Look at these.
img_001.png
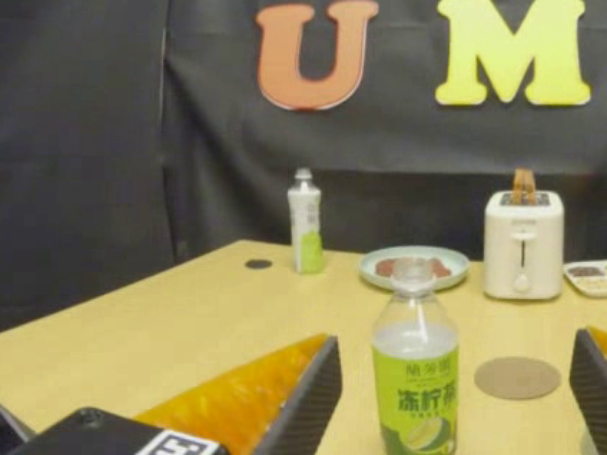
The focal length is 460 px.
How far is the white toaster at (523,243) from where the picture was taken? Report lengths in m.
approx. 0.609 m

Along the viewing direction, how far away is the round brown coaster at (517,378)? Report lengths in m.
approx. 0.424 m

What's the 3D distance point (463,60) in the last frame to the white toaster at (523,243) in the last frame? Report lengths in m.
approx. 0.528 m

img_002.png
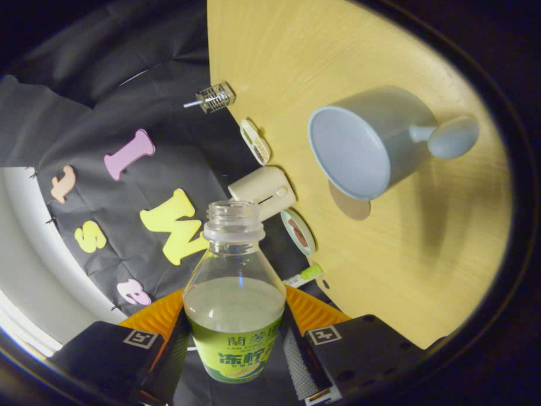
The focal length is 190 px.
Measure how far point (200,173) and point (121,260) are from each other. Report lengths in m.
approx. 0.645 m

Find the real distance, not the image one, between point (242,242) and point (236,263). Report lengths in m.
approx. 0.014 m

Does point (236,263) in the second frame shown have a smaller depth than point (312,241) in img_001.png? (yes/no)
yes

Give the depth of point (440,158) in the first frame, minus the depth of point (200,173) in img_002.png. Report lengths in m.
0.219 m

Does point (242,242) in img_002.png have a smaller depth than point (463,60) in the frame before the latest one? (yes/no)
yes

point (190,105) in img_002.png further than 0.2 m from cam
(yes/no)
yes

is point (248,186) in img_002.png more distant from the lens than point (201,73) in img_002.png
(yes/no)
no

